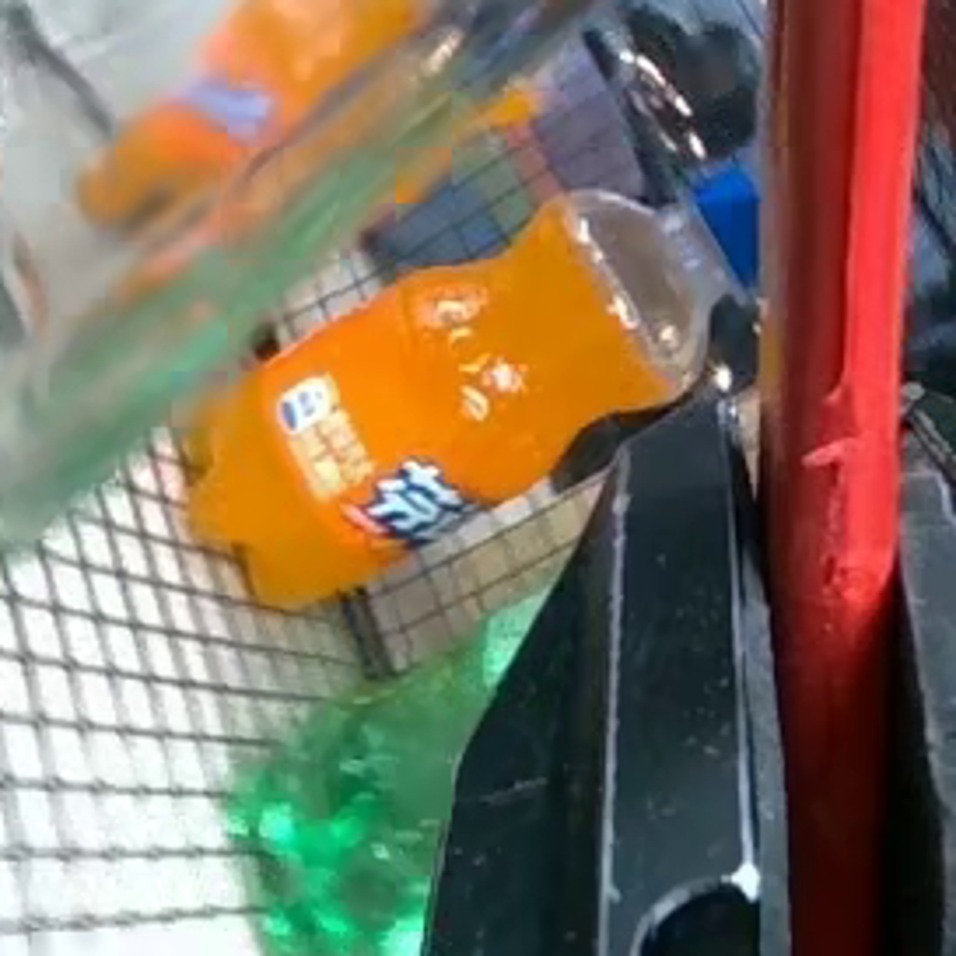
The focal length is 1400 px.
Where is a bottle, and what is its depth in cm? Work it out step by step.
Location: (446, 393)
Edges: (208, 538), (706, 239)
Size in pixels = sqrt((706 - 208)**2 + (538 - 239)**2) = 581 px
Physical size ~ 14.1 cm
Distance from the camera = focal length * physical size / size in pixels = 1400 * 14.1 / 581 = 34.0 cm
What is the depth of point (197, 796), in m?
0.286
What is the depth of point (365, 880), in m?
0.283
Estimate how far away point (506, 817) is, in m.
0.063
